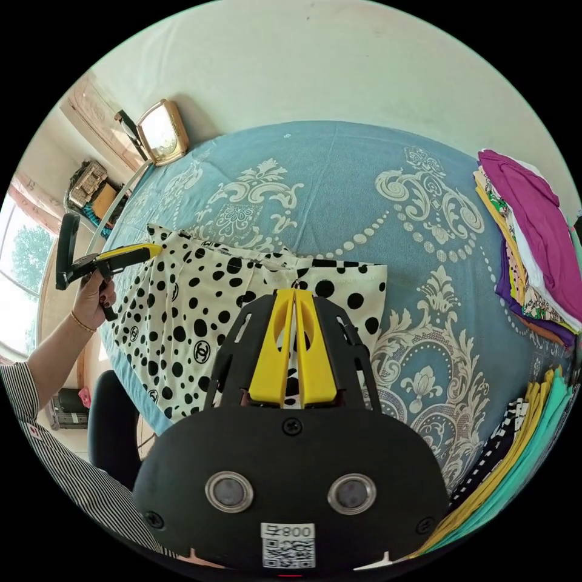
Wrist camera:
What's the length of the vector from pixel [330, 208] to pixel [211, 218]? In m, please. 0.338
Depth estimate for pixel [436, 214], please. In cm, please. 27.9
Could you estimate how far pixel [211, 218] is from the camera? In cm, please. 44.1
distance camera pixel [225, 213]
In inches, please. 17.0
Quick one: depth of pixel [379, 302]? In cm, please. 24.2
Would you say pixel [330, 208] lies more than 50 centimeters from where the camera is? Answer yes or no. No.
